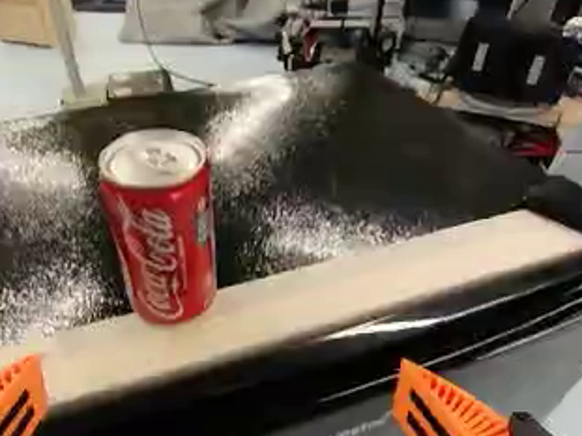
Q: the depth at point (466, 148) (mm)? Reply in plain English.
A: I'd estimate 458 millimetres.
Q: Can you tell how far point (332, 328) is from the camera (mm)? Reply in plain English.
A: Close to 279 millimetres.
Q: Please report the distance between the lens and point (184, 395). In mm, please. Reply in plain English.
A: Looks like 241 millimetres.
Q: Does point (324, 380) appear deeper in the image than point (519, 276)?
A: nope
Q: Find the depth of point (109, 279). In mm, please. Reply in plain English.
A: That's 301 millimetres.
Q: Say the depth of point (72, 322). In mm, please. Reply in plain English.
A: Maybe 268 millimetres.
